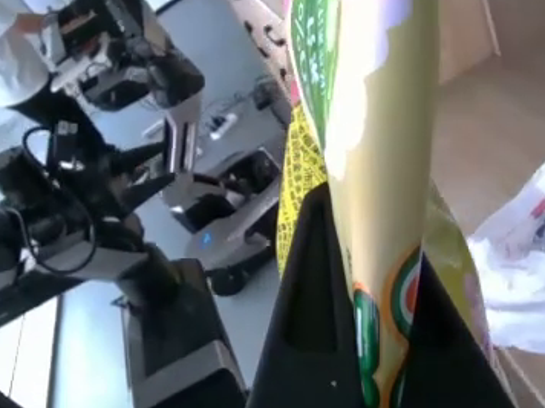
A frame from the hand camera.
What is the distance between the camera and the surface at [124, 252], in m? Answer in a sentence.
The surface at [124, 252] is at a depth of 0.718 m.
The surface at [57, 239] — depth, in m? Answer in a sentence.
The estimated depth of the surface at [57, 239] from the camera is 0.686 m.
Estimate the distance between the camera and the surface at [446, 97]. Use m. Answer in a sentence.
In this image, the depth of the surface at [446, 97] is roughly 0.926 m.
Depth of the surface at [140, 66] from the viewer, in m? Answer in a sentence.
Looking through the camera, the surface at [140, 66] is about 1.605 m away.
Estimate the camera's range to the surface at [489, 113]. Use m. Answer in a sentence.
The camera is separated from the surface at [489, 113] by 0.838 m.
